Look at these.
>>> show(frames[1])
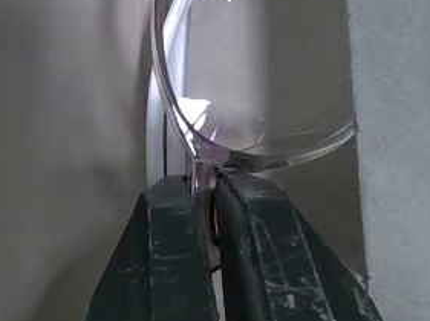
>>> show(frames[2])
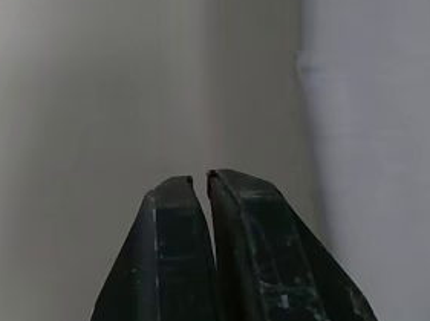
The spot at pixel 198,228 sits 0.077 m from the camera.
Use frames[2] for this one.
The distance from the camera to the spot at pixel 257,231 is 0.076 m.
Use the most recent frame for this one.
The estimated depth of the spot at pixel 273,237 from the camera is 0.075 m.
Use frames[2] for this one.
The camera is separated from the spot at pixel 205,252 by 0.073 m.
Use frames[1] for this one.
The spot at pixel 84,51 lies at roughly 0.128 m from the camera.
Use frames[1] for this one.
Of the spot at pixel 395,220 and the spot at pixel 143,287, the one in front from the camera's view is the spot at pixel 143,287.
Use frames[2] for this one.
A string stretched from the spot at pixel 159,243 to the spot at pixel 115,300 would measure 0.009 m.
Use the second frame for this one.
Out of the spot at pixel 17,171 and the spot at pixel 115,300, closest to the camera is the spot at pixel 115,300.
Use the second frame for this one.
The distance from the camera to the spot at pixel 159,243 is 0.075 m.
